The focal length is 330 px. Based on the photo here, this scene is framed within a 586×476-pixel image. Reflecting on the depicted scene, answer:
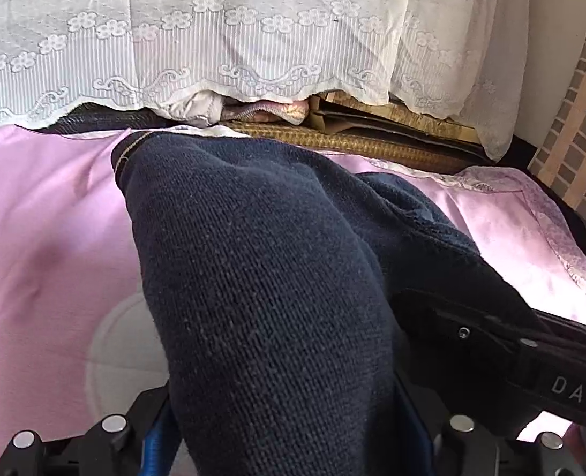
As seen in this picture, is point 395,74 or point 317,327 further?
point 395,74

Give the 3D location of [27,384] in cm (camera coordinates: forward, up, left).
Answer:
(14.0, -8.5, 16.7)

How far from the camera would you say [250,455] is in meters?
0.067

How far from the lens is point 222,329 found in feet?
0.275

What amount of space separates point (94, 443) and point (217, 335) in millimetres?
46

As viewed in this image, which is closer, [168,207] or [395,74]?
[168,207]

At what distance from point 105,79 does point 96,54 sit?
52 millimetres

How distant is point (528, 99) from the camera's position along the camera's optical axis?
656 mm

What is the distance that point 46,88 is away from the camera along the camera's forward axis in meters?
0.412

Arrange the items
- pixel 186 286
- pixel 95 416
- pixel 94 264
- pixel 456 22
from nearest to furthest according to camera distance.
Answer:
1. pixel 186 286
2. pixel 95 416
3. pixel 94 264
4. pixel 456 22

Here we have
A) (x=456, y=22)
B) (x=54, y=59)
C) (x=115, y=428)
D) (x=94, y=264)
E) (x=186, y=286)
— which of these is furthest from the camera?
(x=456, y=22)

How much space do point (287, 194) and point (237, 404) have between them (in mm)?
73

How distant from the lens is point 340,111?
61.5 cm

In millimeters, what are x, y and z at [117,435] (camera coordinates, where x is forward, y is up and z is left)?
(65, -50, 46)

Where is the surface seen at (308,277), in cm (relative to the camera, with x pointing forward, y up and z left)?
(9.5, -1.1, -0.5)

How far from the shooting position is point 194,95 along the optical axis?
21.05 inches

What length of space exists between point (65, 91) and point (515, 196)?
2.813 ft

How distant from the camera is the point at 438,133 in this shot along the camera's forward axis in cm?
67.7

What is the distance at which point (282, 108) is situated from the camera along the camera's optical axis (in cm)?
57.7

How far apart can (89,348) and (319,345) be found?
0.569 feet

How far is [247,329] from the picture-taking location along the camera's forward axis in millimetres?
83

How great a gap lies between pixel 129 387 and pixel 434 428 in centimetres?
16.9

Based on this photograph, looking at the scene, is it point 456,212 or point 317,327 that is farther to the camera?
point 456,212
